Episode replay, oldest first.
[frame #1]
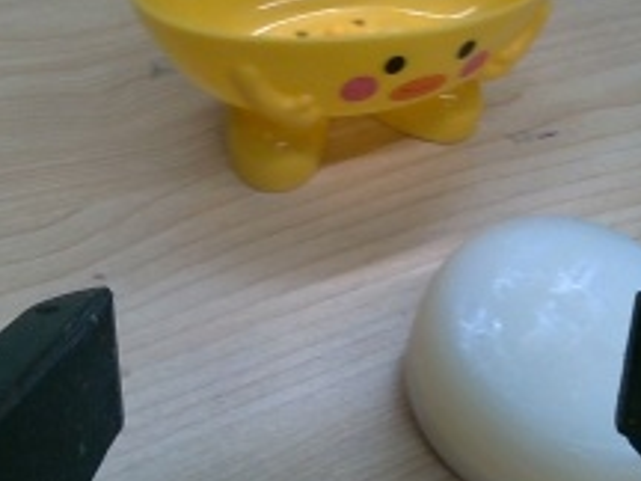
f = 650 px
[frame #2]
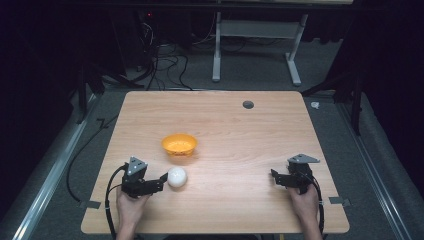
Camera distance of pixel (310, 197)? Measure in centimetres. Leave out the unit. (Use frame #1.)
19.9
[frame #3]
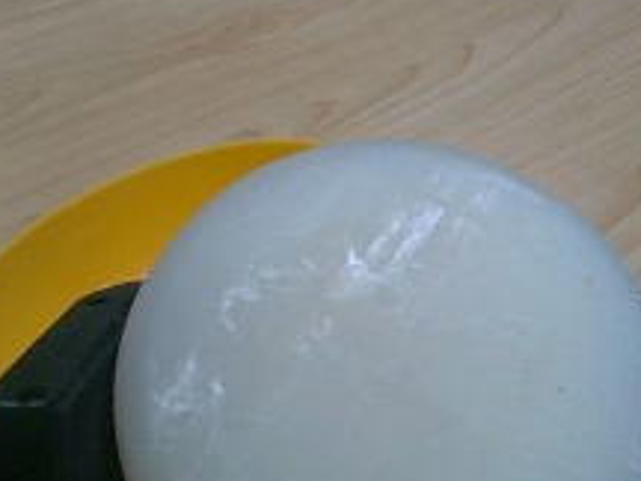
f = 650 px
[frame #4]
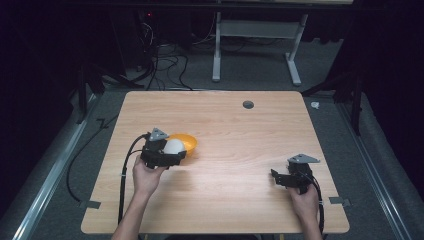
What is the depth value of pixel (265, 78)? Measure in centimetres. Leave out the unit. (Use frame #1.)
16.2
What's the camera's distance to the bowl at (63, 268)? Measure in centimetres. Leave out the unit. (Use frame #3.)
17.4
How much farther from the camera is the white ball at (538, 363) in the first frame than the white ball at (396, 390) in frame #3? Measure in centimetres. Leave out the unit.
7.1
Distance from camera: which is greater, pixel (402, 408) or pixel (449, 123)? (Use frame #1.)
pixel (449, 123)
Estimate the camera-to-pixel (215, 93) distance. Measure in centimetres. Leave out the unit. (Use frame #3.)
27.7
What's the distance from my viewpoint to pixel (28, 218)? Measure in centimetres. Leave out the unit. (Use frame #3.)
23.0
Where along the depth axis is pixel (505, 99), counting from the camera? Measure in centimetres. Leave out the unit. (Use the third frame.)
29.5
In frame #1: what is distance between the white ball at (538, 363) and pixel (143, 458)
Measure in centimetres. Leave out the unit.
9.0
